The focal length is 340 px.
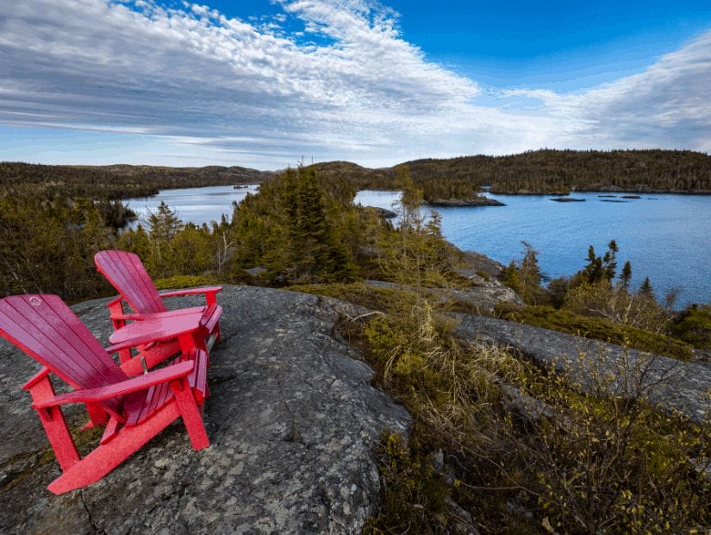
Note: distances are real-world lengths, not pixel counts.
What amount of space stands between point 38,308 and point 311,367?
2.85 meters

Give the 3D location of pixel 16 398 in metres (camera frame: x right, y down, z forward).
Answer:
(-4.16, 1.60, 4.21)

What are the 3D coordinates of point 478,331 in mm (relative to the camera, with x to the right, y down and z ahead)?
(2475, 1289, 6891)

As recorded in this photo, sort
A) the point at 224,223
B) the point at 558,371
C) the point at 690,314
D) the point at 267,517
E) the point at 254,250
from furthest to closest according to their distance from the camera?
the point at 224,223 > the point at 254,250 > the point at 690,314 > the point at 558,371 > the point at 267,517

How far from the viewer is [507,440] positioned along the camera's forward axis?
313 centimetres

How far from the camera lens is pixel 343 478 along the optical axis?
2861 millimetres

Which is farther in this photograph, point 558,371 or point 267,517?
point 558,371

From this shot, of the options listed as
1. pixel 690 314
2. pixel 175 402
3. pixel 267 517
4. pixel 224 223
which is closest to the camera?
pixel 267 517

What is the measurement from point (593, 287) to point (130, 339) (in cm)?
3885

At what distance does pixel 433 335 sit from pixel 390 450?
284 centimetres

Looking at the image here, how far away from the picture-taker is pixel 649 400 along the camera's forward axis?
5.06m

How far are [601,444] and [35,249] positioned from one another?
23163 mm

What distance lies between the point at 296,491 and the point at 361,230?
40.3m

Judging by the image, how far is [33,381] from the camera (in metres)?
2.72

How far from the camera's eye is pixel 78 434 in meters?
3.44

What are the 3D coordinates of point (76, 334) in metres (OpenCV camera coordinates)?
(-2.52, 0.60, 3.09)

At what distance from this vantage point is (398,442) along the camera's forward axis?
10.9ft

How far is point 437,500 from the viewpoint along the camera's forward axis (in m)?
2.81

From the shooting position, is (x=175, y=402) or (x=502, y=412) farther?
(x=502, y=412)

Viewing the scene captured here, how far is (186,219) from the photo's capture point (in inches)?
3054

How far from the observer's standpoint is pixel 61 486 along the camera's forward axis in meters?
2.75

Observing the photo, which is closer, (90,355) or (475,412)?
(90,355)

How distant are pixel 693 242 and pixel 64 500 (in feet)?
273
